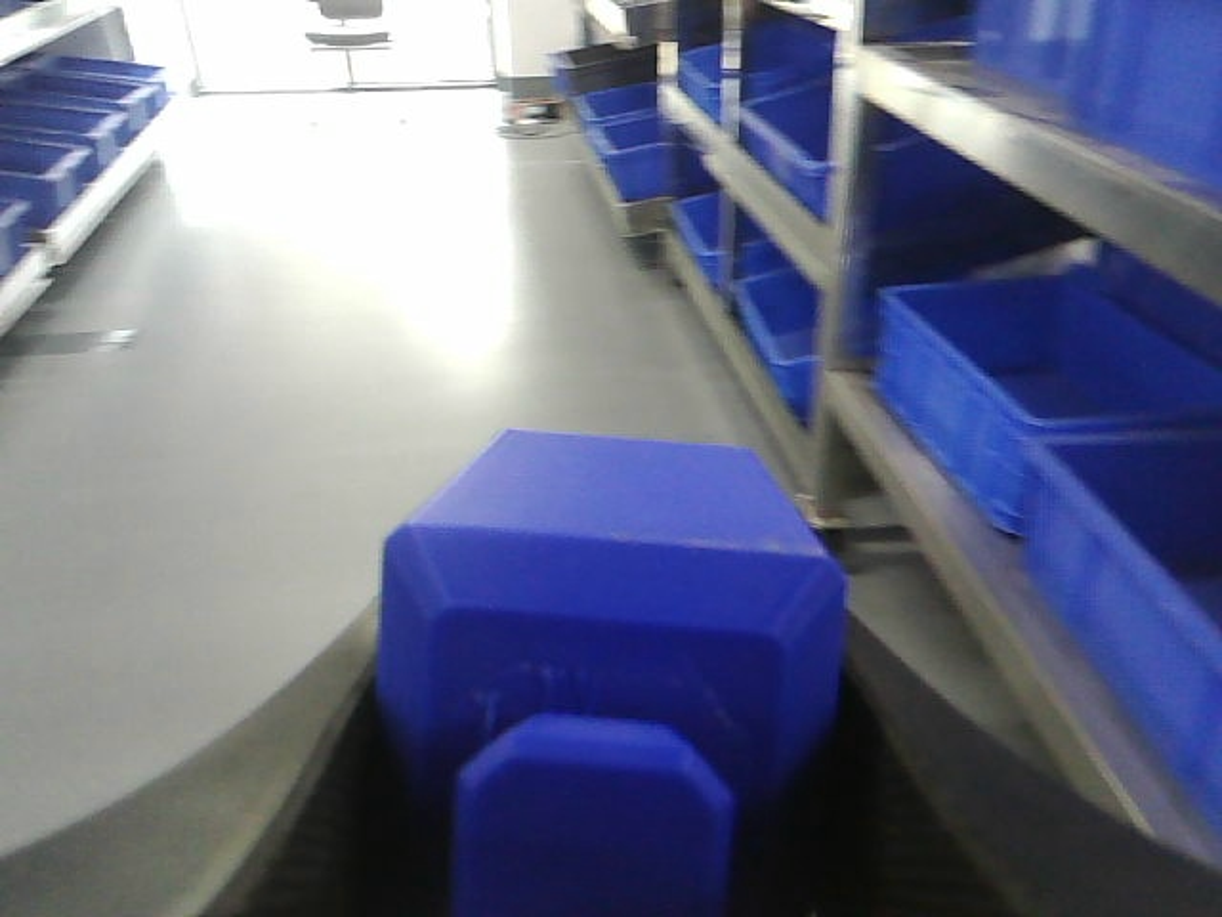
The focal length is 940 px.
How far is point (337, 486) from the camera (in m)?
1.955
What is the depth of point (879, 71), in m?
1.241
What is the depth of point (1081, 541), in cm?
91.8
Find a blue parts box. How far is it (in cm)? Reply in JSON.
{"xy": [967, 411], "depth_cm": 116.1}
